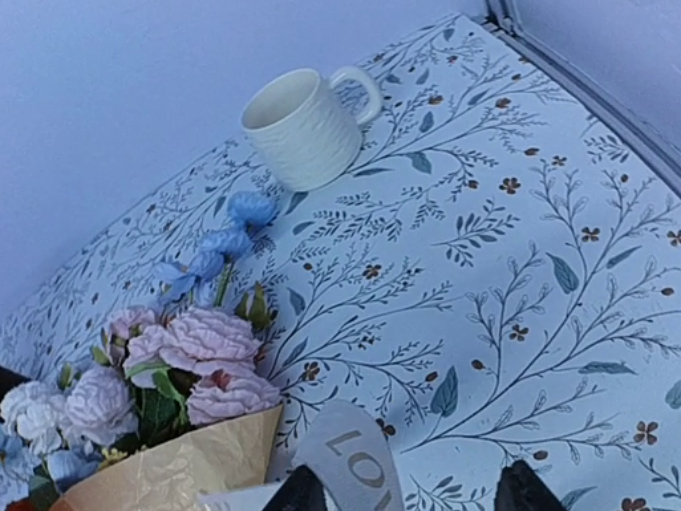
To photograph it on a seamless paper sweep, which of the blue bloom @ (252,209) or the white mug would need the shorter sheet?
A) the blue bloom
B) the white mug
A) the blue bloom
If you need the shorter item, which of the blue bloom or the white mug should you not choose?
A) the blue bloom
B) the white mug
B) the white mug
